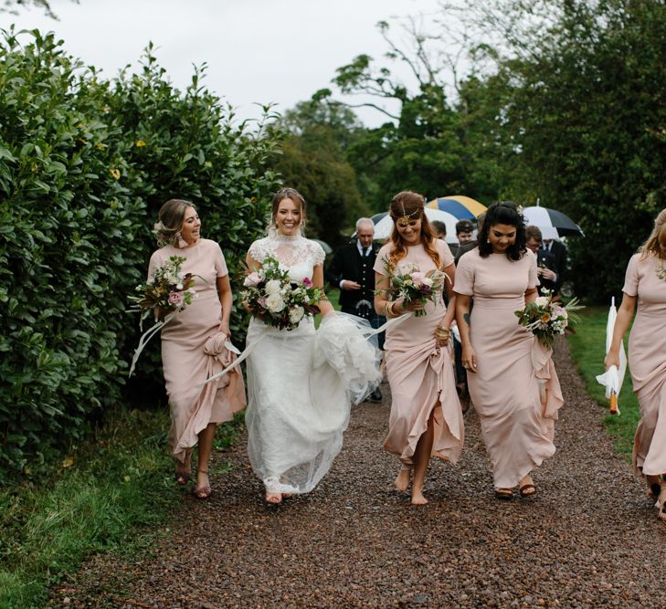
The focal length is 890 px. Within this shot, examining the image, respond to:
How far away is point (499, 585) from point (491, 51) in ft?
70.5

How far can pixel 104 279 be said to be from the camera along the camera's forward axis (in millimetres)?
7664

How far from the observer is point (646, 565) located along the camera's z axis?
5.18 metres

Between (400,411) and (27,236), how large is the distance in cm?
293

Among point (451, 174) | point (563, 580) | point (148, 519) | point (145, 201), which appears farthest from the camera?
point (451, 174)

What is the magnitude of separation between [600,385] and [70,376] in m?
8.13

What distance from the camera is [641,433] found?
6559 mm

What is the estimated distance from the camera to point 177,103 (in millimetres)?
9055

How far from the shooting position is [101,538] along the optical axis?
222 inches

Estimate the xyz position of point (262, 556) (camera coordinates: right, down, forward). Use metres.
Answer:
(-0.43, 1.55, 5.49)

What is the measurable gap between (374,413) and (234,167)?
3.37 m

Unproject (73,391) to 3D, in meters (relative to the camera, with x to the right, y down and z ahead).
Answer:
(-1.97, 0.66, 6.77)

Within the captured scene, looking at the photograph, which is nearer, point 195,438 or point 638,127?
point 195,438

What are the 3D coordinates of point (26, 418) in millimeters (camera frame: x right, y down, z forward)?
(-2217, 825, 6438)

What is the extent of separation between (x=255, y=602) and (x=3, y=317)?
109 inches

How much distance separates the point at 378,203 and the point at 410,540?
41.9 meters

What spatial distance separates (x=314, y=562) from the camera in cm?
536

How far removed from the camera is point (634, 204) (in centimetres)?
2155

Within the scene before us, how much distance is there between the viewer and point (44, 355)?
20.4ft

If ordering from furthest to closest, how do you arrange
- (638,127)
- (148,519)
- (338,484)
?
(638,127) → (338,484) → (148,519)

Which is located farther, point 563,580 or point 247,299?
point 247,299

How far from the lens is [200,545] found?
5672 mm

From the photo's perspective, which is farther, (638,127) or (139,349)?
(638,127)
